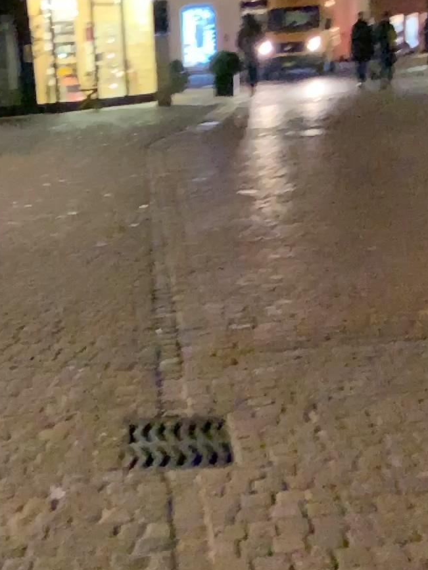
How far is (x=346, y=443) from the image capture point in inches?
141

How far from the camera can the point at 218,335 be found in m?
4.92

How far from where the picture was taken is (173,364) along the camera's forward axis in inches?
178

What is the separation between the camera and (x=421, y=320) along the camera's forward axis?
5.01m

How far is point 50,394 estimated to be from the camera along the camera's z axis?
4186 millimetres

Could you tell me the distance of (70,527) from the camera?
9.87ft
